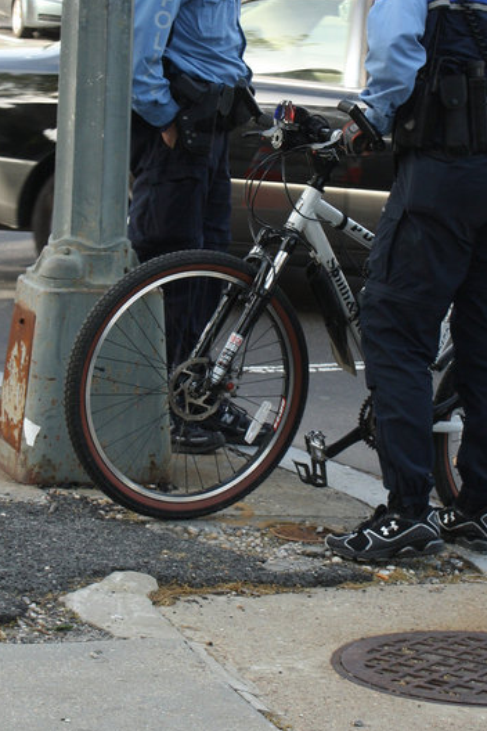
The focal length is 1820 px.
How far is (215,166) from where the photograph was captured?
5984mm

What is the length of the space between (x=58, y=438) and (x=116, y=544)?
550 mm

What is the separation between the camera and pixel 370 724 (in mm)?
3989

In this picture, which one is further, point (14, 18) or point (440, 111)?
point (14, 18)

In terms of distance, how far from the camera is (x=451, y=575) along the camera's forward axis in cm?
507

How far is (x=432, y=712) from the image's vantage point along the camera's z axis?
4.10 metres

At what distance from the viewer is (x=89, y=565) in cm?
476

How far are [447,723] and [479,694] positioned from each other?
0.20 meters

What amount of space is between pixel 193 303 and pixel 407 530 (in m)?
0.91

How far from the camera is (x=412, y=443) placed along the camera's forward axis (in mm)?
5037

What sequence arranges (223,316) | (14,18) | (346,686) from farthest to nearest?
(14,18) → (223,316) → (346,686)

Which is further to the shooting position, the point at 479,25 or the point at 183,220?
the point at 183,220

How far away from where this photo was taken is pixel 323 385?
7.62m

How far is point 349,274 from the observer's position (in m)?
5.58

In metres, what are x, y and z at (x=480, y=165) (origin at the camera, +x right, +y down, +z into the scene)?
(0.64, -0.53, 4.84)

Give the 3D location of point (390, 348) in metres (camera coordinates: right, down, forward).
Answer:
(0.40, -0.05, 5.00)

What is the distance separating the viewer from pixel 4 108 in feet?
29.9

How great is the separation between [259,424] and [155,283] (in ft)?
1.83

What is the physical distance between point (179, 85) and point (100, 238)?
0.64 m

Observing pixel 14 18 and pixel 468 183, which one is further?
pixel 14 18

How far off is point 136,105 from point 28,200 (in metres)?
3.46

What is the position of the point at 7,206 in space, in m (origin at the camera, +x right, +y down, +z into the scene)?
(-1.19, -0.80, 9.14)

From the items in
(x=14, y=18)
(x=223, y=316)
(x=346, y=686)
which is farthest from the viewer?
(x=14, y=18)
